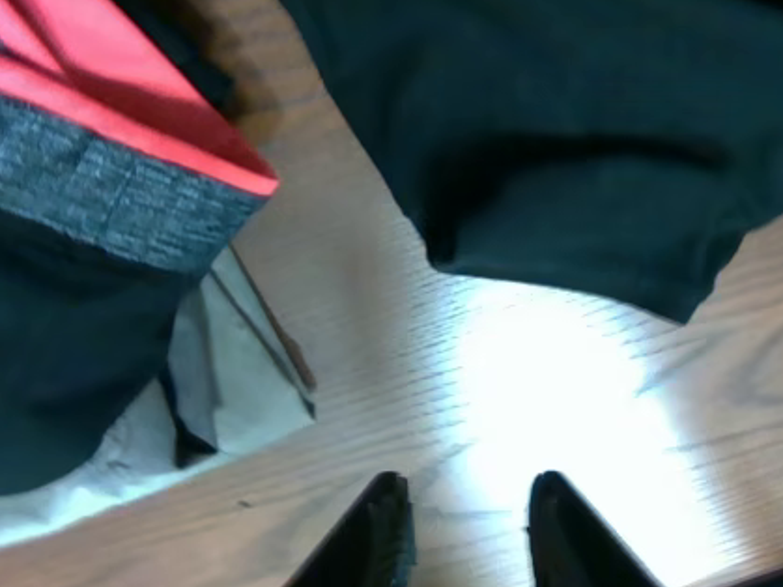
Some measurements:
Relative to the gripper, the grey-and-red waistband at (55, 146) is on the left.
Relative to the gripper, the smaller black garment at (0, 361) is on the left.
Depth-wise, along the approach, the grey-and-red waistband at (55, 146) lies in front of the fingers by 0.115 meters.
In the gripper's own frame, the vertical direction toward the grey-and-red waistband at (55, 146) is up.
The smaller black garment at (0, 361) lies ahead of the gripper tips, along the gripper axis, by 0.096 meters.
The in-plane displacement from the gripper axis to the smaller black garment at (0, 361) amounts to 0.155 meters left and 0.037 meters down.
